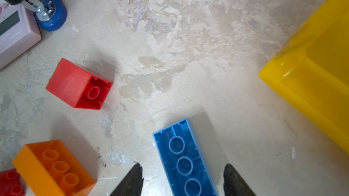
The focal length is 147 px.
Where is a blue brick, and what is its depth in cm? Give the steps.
Location: (185, 167)
Edge pixels: (166, 175), (204, 162)
Size in pixels = sqrt((204 - 166)^2 + (175 - 162)^2) = 40 px
Actual size: about 3.4 cm
Distance = focal length * actual size / size in pixels = 147 * 3.4 / 40 = 12.5 cm
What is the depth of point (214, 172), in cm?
13.5
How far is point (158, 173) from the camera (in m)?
0.142
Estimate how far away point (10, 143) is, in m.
0.173
